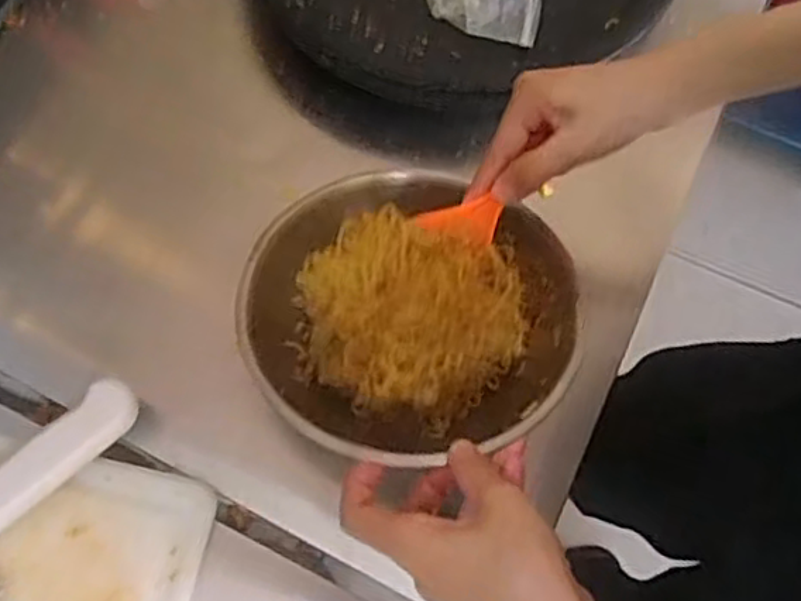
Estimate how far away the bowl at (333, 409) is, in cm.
48.7
